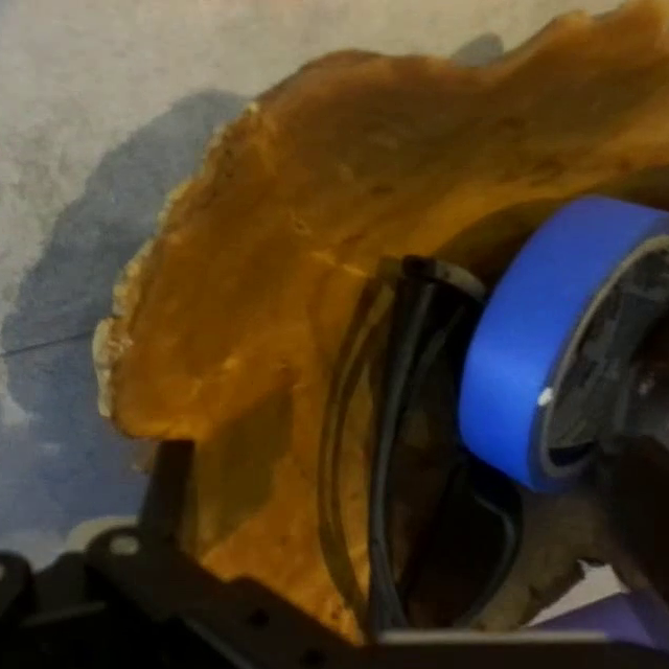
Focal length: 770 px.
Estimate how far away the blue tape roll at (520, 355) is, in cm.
22.9
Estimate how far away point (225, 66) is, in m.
0.217
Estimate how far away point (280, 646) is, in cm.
8.6
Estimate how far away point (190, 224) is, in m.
0.178
